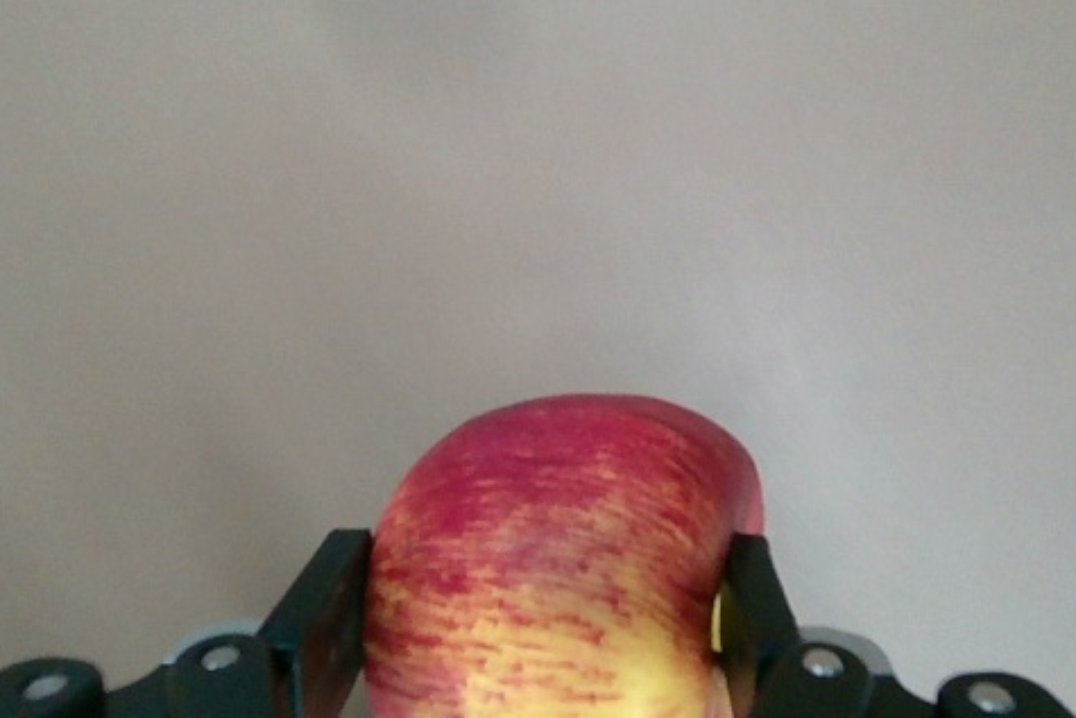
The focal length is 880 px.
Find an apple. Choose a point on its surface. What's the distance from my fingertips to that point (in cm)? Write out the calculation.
Where the fingertips would meet: pixel (545, 606), depth ≈ 16.4 cm
Apple: pixel (551, 549), depth ≈ 12.5 cm
Ahead = object depth - fingertip depth = 12.5 - 16.4 = -3.9 cm
Right of the fingertips ≈ 0.3 cm
Down from the fingertips ≈ -2.3 cm
Distance = sqrt(ahead^2 + right^2 + down^2) = sqrt((-3.9)^2 + 0.3^2 + (-2.3)^2) = 4.5 cm
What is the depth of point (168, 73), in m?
0.39
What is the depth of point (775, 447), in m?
0.44
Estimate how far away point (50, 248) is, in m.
0.40
